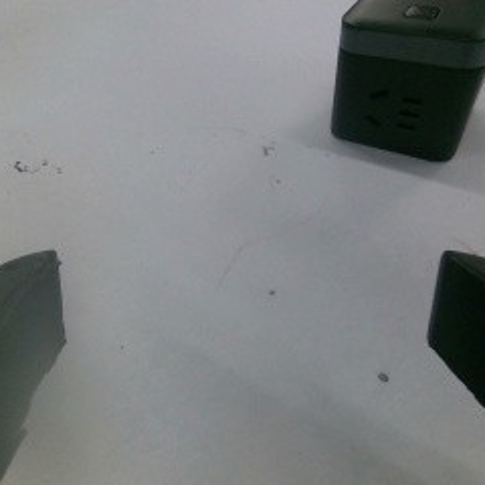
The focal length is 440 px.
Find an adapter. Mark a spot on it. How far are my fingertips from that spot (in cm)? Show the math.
Where the fingertips would meet: pixel (240, 267), depth ≈ 11.2 cm
Adapter: pixel (419, 45), depth ≈ 17.2 cm
Ahead = object depth − fingertip depth = 17.2 − 11.2 = 6.0 cm
Right of the fingertips ≈ 7.5 cm
Down from the fingertips ≈ -8.4 cm
Total distance = √(ahead² + right² + down²) = √(6.0² + 7.5² + (-8.4)²) = 12.8 cm
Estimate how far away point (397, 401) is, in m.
0.13
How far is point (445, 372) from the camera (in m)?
0.13
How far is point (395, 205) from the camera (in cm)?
18.4
